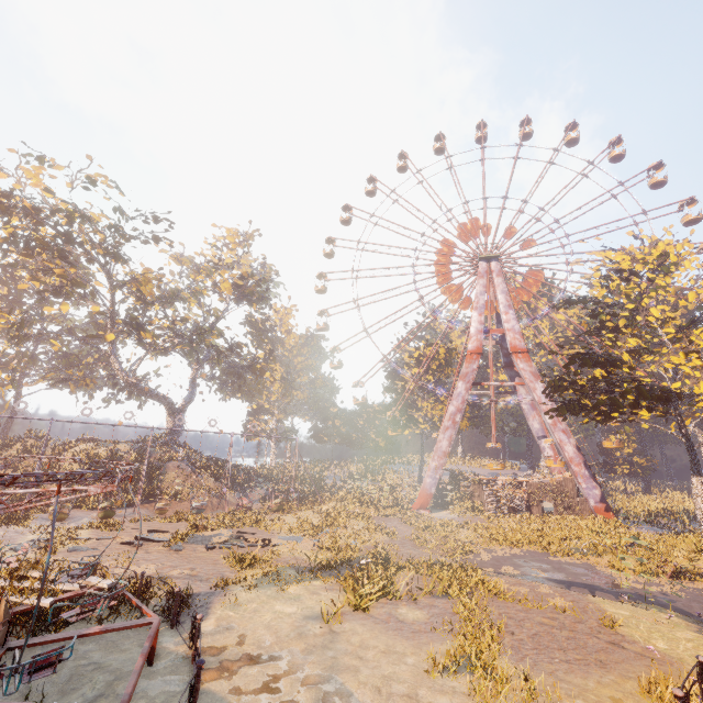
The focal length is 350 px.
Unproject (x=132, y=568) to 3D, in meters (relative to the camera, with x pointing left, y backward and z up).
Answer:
(8.21, -13.17, -8.13)

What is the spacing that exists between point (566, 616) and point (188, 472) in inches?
1281

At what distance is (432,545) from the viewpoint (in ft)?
66.1

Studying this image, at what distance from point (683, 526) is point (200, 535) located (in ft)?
125

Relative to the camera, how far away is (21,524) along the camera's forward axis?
20125 mm

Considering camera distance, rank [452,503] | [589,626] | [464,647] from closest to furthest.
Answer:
[464,647] < [589,626] < [452,503]

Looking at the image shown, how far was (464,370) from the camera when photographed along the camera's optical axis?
35844mm

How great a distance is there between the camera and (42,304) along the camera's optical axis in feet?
171

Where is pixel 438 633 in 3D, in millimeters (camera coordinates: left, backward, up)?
(-2418, -9734, -7803)

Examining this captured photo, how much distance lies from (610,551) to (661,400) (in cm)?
910

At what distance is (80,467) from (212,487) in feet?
35.5

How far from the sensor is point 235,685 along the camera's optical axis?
7.35 meters

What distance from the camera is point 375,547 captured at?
60.7ft

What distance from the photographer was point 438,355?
1913 inches

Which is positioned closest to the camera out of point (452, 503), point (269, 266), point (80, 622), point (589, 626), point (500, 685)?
point (500, 685)

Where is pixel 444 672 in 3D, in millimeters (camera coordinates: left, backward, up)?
(-2112, -8000, -7312)

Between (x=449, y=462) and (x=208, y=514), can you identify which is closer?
(x=208, y=514)

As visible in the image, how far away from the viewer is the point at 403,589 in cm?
1284

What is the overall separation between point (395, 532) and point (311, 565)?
7926mm

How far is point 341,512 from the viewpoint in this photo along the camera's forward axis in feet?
82.8

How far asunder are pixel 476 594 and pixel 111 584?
38.6ft

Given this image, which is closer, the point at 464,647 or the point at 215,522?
the point at 464,647

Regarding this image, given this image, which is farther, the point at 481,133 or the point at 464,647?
the point at 481,133
